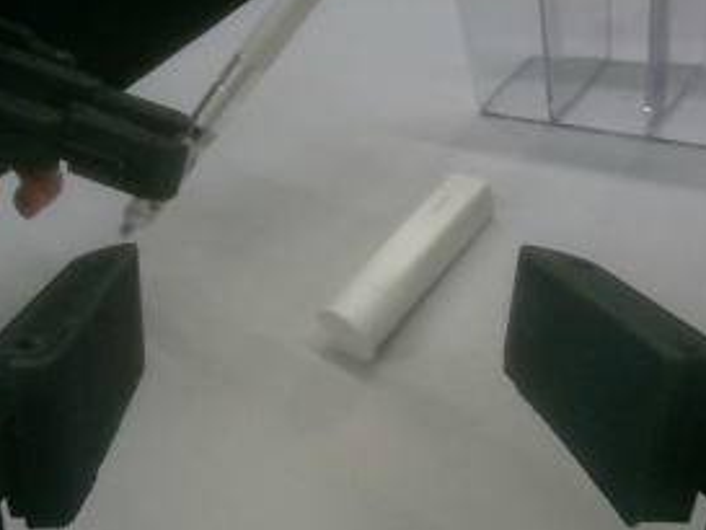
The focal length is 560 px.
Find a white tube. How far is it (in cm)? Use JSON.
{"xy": [363, 314], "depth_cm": 20.2}
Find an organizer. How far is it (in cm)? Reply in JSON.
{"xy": [642, 29], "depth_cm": 20.9}
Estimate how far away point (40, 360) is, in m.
0.064
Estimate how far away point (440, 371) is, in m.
0.199
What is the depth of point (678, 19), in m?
0.199
